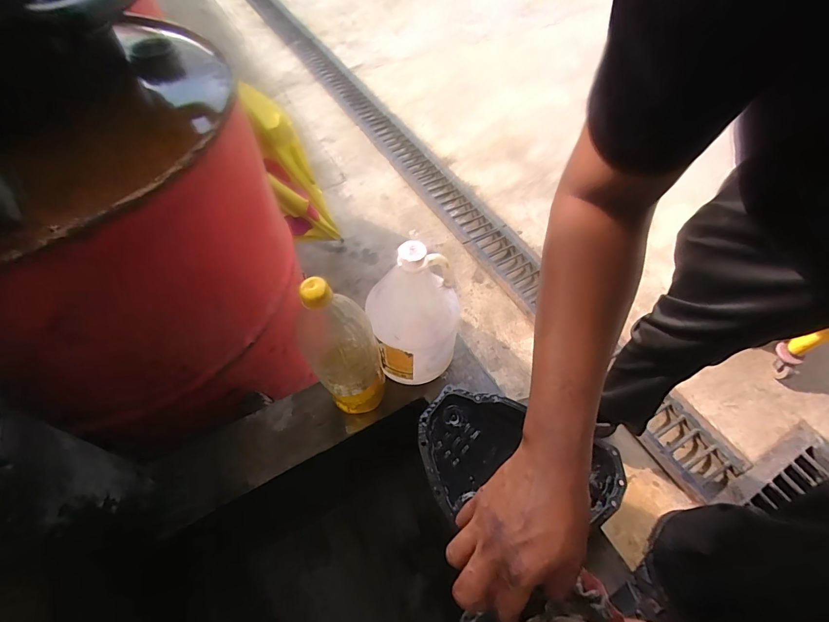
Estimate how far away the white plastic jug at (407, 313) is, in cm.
58.8
